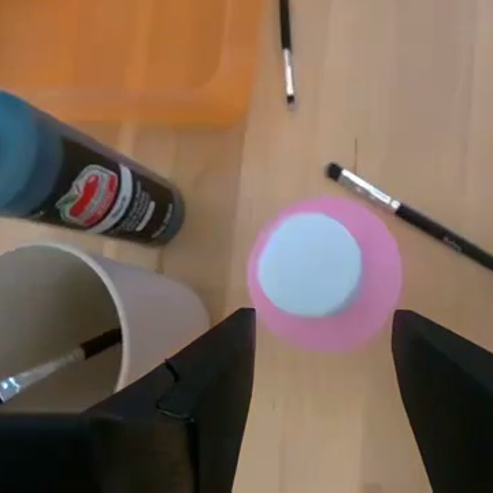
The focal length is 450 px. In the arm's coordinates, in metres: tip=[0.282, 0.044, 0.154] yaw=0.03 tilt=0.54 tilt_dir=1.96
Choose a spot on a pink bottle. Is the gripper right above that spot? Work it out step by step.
Pink bottle: pixel (326, 275)
Where the gripper would land: (329, 327)
Gap right in the image ≈ 0.001 m
Gap up in the image ≈ 0.013 m
Image right, in the arm's axes = (cos(yaw), sin(yaw)) = (cos(0.03), sin(0.03)) = (1.000, 0.030)
Image up, in the arm's axes = (-sin(yaw), cos(yaw)) = (-0.030, 1.000)
Move = gap right × image right + gap up × image up = 0.001 × (1.000, 0.030) + 0.013 × (-0.030, 1.000) = (0.001, 0.013) m
Target = tip + move = (0.282, 0.044) + (0.001, 0.013) = (0.283, 0.057) m
Length of the move = √(0.001² + 0.013²) = 0.013 m
Lined up (within 0.02 m)? 0.013 < 0.02, so yes
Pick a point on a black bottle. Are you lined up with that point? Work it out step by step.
Black bottle: pixel (33, 165)
Where the gripper would land: (329, 327)
Gap right in the image ≈ -0.116 m
Gap up in the image ≈ 0.062 m
Image right, in the arm's axes = (cos(yaw), sin(yaw)) = (cos(0.03), sin(0.03)) = (1.000, 0.030)
Image up, in the arm's axes = (-sin(yaw), cos(yaw)) = (-0.030, 1.000)
Move = gap right × image right + gap up × image up = -0.116 × (1.000, 0.030) + 0.062 × (-0.030, 1.000) = (-0.118, 0.059) m
Target = tip + move = (0.282, 0.044) + (-0.118, 0.059) = (0.164, 0.103) m
Length of the move = √((-0.118)² + 0.059²) = 0.132 m
Lined up (within 0.02 m)? 0.132 ≥ 0.02, so no
